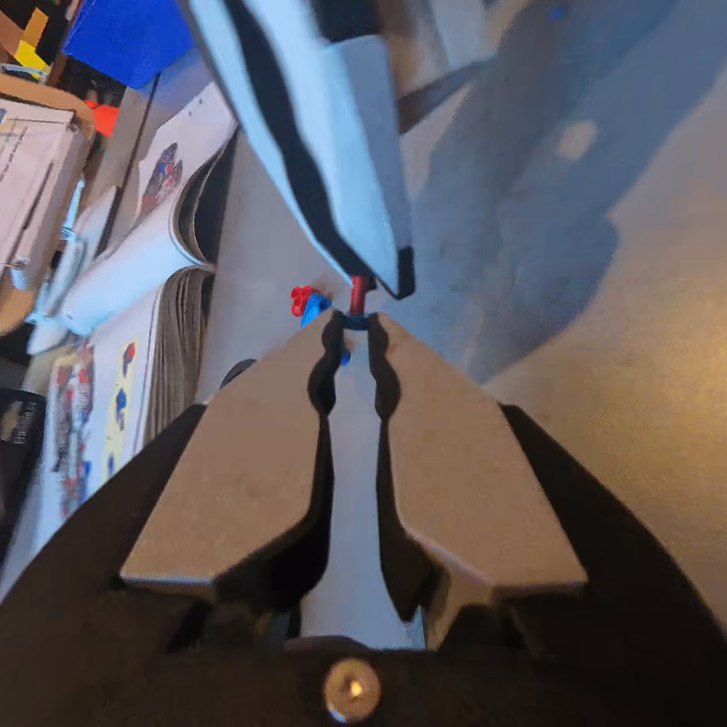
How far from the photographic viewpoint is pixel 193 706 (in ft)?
0.16

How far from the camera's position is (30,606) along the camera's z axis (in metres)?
0.06

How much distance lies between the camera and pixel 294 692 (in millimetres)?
50

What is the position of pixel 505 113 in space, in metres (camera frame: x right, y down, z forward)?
(0.058, -0.103, 0.194)

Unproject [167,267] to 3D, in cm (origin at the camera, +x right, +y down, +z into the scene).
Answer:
(-14.2, -7.0, 33.8)

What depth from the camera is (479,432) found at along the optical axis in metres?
0.09

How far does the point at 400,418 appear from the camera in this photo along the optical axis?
92mm

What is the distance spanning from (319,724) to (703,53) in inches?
7.77

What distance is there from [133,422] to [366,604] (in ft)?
0.60

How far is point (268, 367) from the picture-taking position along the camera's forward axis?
0.347 ft

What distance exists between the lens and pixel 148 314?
302mm

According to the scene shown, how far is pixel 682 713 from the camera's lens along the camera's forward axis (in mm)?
52

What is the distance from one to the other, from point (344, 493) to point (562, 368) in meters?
0.10

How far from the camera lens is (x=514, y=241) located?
17.2cm

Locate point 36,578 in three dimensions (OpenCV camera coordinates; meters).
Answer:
(-0.045, 0.029, 0.064)
